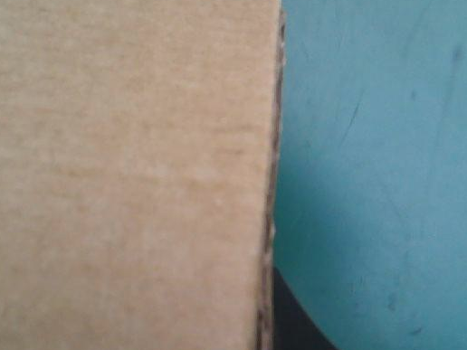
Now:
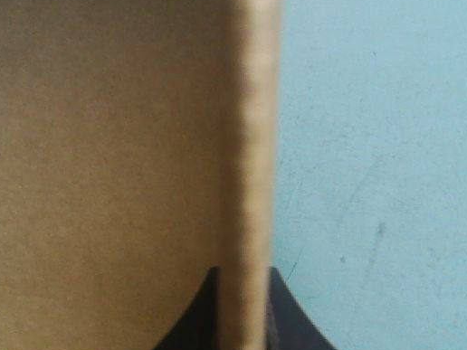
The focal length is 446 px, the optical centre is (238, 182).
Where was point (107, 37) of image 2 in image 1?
out of view
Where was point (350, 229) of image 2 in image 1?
[419, 58]
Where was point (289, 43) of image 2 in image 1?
out of view
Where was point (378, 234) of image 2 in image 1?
[455, 58]
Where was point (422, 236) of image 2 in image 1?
out of view
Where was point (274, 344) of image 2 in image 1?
on the gripper
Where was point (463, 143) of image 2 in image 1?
out of view
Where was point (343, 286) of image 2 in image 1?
[417, 125]
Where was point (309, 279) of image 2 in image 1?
[375, 124]
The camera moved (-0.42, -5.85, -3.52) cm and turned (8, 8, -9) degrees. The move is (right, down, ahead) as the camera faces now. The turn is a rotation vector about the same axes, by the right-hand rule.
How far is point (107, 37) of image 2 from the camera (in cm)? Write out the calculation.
Match in image 1: out of view, so can't triangulate
Depth: about 16.5 cm
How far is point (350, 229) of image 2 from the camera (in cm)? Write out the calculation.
Match in image 1: (419, 58)
Lens distortion: small
With the camera's turn undone = (419, 58) rotated by (-8, -8, 9) degrees = (358, 150)
Shift in y = 150 - 229 = -79 px
Pixels from centre = 150 - 182 = -32 px
Depth = (focal length * move down - pixels from centre * move ahead) / shift = (446 * (-5.85) - (-32) * (-3.52)) / (-79) = (-2609.1 - 112.64) / (-79) = -2721.74 / (-79) = 34.5 cm
